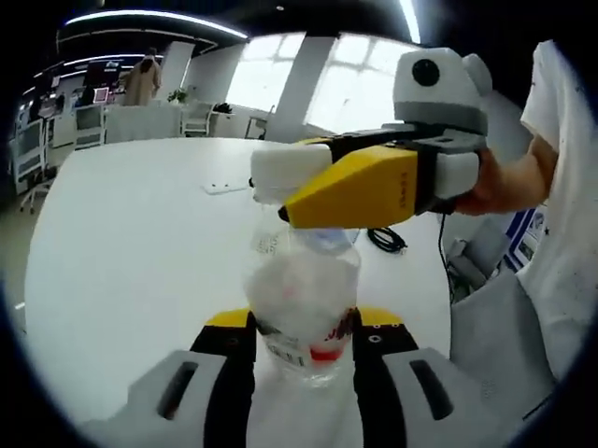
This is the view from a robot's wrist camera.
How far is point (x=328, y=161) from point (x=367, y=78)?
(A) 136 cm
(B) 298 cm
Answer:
(B) 298 cm
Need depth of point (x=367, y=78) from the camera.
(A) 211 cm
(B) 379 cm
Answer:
(A) 211 cm
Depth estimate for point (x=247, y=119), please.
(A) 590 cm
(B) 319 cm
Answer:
(B) 319 cm
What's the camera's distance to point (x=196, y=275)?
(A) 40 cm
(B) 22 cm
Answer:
(B) 22 cm
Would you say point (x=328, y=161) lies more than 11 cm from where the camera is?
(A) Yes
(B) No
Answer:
(B) No
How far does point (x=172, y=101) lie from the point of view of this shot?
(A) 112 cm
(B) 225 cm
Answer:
(B) 225 cm
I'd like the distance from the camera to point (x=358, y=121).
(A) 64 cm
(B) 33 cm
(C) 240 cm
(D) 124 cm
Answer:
(C) 240 cm
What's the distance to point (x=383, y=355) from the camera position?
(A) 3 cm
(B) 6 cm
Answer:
(B) 6 cm
